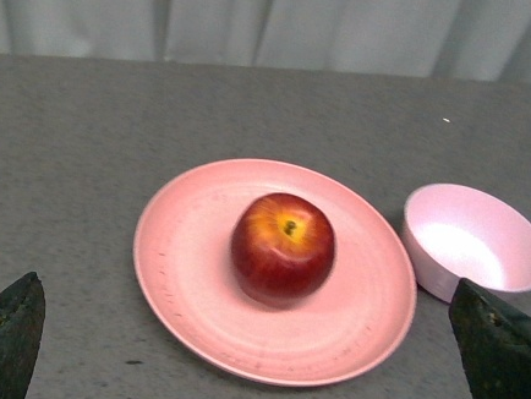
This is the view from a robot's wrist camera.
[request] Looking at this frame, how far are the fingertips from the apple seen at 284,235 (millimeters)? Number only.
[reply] 249
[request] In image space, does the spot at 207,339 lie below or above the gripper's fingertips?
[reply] below
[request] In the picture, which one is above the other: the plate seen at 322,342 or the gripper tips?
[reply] the gripper tips
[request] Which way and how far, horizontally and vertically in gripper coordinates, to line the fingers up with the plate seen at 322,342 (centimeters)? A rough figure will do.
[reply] right by 8, down by 21
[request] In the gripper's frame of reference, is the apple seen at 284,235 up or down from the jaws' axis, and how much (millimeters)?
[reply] down by 125
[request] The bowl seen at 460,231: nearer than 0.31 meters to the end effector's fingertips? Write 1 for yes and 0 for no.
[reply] 0
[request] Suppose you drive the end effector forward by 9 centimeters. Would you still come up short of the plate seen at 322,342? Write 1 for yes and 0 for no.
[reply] 1
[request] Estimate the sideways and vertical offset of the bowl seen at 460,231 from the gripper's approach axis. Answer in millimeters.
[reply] right by 241, down by 188
